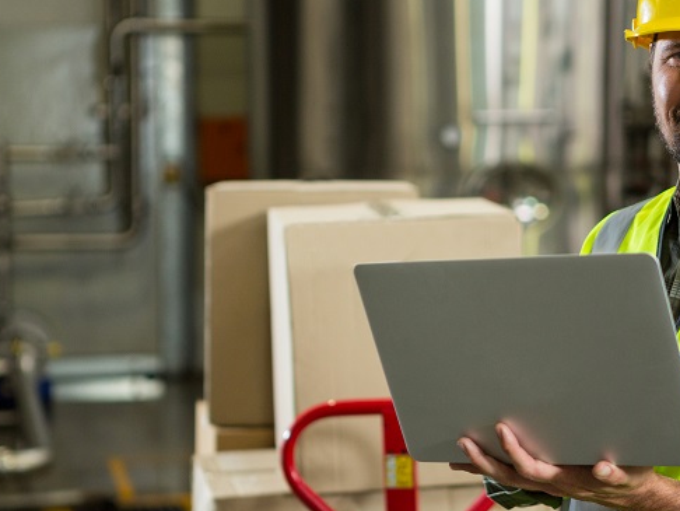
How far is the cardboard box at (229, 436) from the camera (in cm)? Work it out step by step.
Edges: (195, 428), (272, 428)
Actual span ≈ 19.5 cm
Span in the image = 272 − 195 = 77 px
Focal length ≈ 1430 px
Depth = focal length × actual span / span in the image = 1430 × 19.5 / 77 = 362.1 cm
